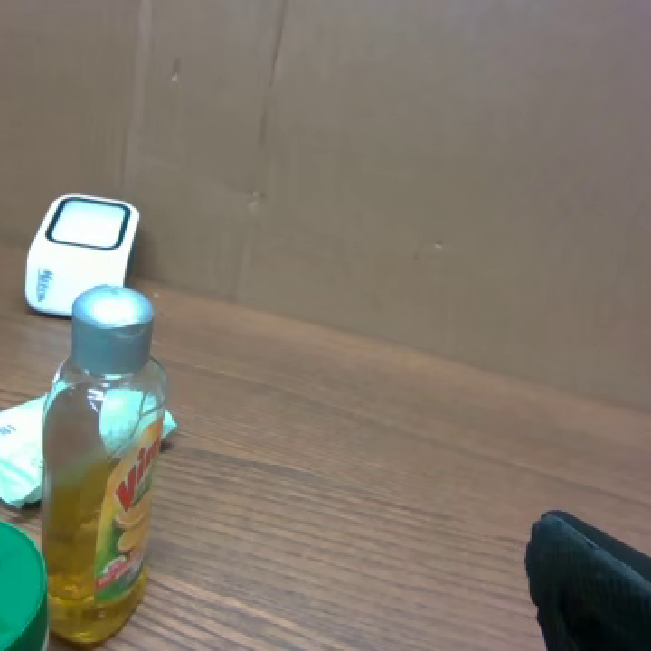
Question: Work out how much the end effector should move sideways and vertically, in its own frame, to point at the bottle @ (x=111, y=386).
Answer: 0.053 m to the left and 0.044 m down

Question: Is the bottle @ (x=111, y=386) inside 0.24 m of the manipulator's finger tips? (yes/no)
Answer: Yes

